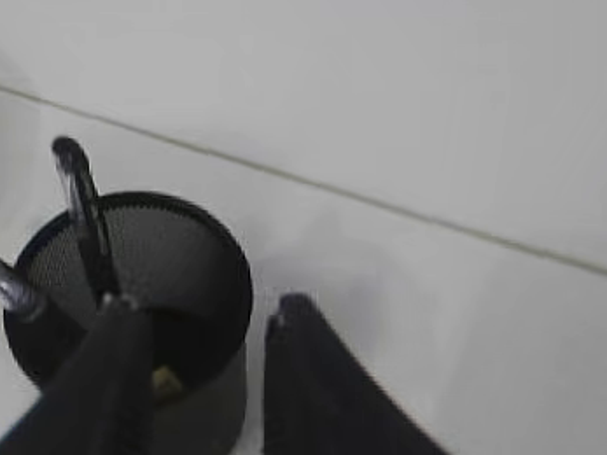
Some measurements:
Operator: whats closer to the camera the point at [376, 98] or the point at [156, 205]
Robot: the point at [156, 205]
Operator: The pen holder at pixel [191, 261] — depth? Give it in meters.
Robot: 0.333 m
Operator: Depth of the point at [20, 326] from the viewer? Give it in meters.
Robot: 0.281 m
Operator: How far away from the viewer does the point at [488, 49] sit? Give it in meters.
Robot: 0.484 m
